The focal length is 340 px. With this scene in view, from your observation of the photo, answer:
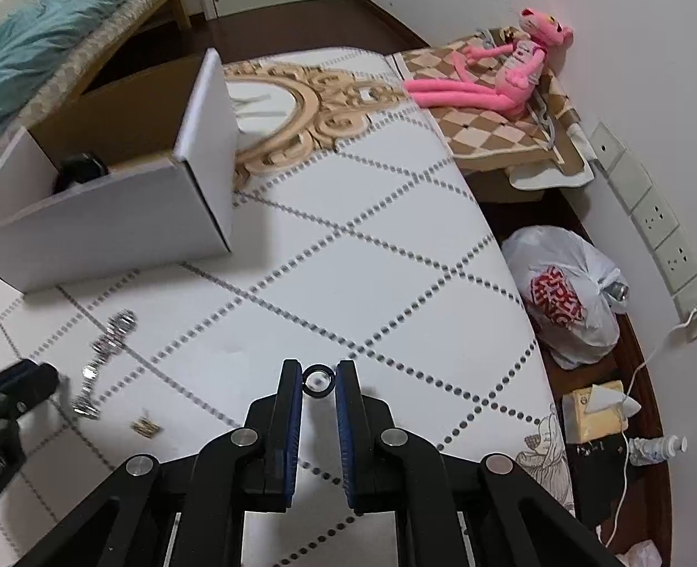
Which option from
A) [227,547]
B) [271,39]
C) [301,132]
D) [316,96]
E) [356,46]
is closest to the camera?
[227,547]

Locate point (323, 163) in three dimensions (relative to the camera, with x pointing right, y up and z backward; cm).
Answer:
(-1.5, 7.7, -21.1)

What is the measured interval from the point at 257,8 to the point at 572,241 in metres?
2.253

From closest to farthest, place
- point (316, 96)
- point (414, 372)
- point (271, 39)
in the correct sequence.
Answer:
point (414, 372), point (316, 96), point (271, 39)

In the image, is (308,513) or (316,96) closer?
(308,513)

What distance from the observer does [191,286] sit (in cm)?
16.9

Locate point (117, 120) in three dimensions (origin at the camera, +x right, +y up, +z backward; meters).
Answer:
(-0.169, 0.122, -0.190)

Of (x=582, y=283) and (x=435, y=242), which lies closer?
(x=435, y=242)

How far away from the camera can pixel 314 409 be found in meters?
0.140

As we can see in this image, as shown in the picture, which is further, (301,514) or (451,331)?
(451,331)

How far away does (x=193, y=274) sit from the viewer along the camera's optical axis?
0.563 ft

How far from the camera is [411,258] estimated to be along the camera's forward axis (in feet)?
0.576

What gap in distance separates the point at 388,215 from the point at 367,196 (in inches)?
0.73

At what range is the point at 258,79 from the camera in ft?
0.898

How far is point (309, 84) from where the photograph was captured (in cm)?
26.4

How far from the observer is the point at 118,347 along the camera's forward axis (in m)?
0.150

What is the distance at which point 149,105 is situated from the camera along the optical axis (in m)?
0.189

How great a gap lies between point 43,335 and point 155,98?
7.03 inches

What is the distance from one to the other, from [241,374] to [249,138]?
17.0 cm

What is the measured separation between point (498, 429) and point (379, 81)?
10.86 inches

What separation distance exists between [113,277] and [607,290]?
25.90 inches

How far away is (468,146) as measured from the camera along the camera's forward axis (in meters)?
0.561

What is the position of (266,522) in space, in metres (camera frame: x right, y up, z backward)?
(-0.032, -0.100, -0.114)
